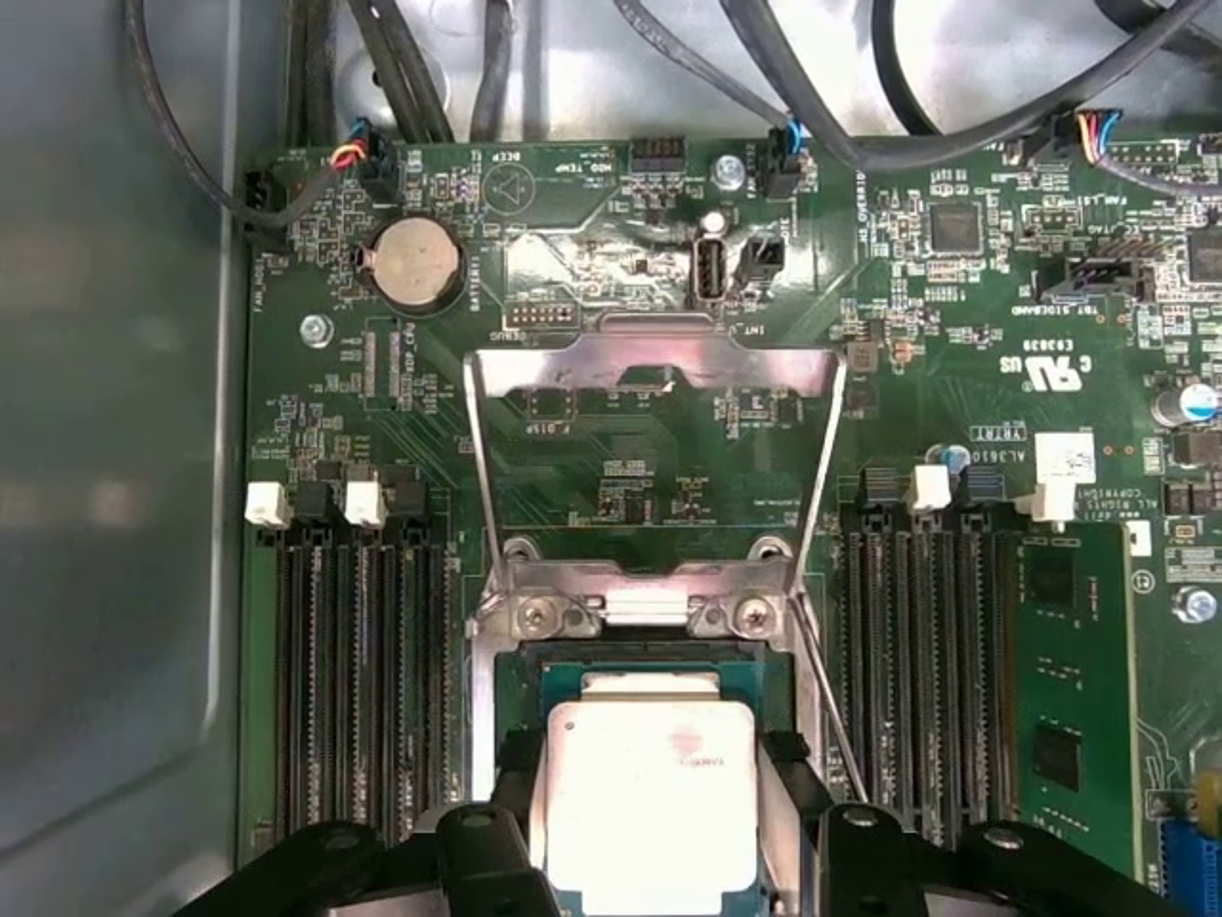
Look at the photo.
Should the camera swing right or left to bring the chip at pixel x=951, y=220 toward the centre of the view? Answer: right
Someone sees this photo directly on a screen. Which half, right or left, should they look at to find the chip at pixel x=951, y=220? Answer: right
